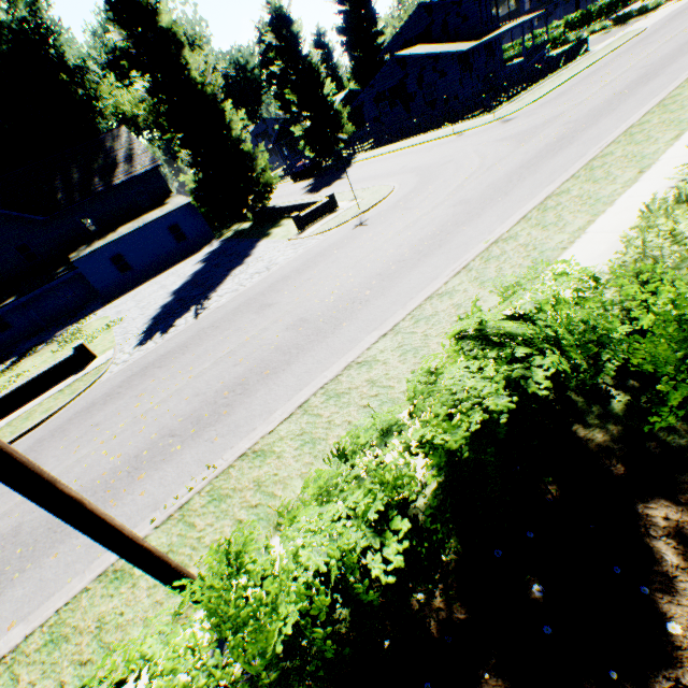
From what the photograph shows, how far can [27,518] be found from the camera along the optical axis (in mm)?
7668

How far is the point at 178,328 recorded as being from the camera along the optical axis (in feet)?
46.3

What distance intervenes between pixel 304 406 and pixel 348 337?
7.72ft

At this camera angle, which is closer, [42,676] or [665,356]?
[665,356]

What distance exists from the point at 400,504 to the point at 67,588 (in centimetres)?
637

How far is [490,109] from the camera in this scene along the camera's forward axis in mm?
25469

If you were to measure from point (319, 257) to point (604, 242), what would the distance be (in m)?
9.70

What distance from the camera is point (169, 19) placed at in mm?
20938

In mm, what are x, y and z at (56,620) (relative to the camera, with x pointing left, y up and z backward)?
(4268, -4108, -5105)

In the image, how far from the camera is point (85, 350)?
48.8 ft

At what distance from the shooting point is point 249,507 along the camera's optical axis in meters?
5.35

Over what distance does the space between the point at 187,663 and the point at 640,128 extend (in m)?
17.1

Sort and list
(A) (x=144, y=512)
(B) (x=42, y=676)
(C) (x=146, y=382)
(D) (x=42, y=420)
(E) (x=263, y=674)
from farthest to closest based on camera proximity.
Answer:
(D) (x=42, y=420), (C) (x=146, y=382), (A) (x=144, y=512), (B) (x=42, y=676), (E) (x=263, y=674)

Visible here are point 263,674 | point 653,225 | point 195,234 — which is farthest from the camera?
point 195,234

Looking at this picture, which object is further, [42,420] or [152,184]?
[152,184]

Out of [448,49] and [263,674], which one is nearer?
[263,674]

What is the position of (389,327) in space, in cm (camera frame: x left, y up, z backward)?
(-104, 38, -786)

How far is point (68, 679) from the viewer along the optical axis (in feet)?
14.2

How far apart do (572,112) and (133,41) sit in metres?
25.8

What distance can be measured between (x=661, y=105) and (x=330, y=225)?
44.0 ft

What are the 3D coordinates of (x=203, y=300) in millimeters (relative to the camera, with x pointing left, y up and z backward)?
(6484, 2012, -15898)

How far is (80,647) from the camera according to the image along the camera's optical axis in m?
4.62

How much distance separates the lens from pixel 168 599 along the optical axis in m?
4.67
